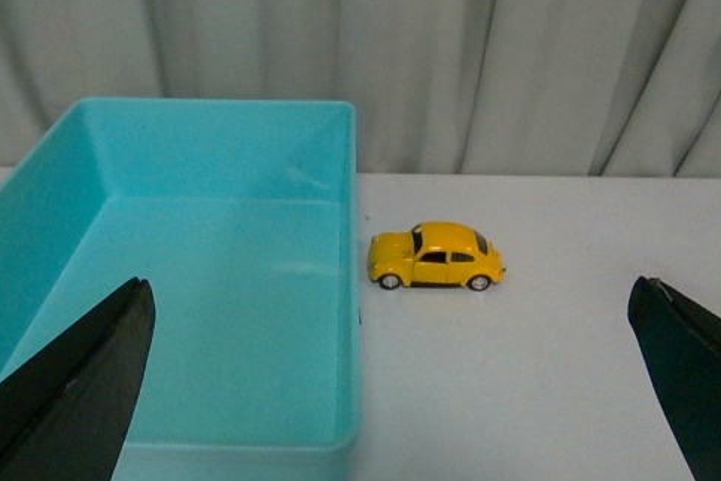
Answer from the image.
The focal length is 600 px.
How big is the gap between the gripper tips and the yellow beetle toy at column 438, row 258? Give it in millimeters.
362 mm away.
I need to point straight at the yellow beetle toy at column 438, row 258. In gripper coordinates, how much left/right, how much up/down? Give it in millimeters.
Move 74 mm right and 223 mm down.
